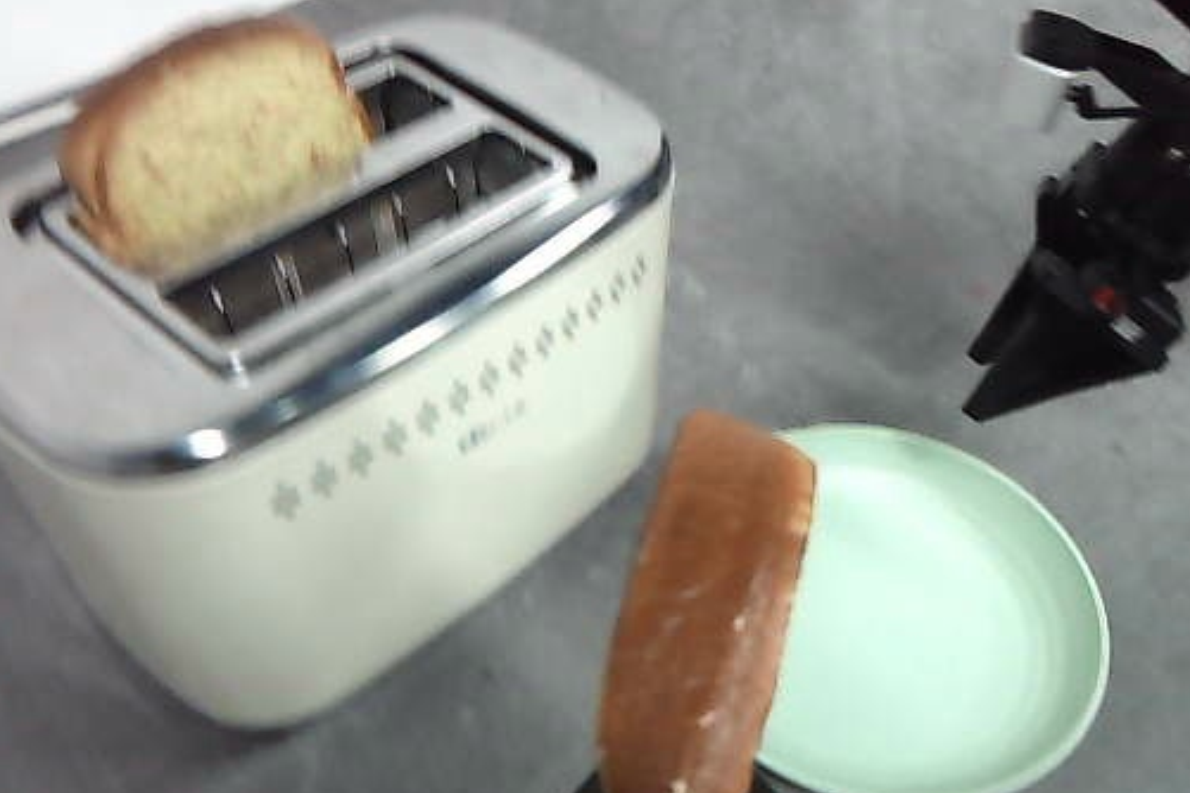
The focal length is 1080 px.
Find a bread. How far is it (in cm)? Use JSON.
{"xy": [709, 606], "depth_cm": 10.1}
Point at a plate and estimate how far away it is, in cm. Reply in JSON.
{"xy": [965, 665], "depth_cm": 48.7}
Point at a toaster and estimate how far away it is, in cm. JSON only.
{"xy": [326, 476], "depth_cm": 33.7}
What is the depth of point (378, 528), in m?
0.38
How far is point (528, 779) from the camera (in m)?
0.44
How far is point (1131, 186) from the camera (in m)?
0.42
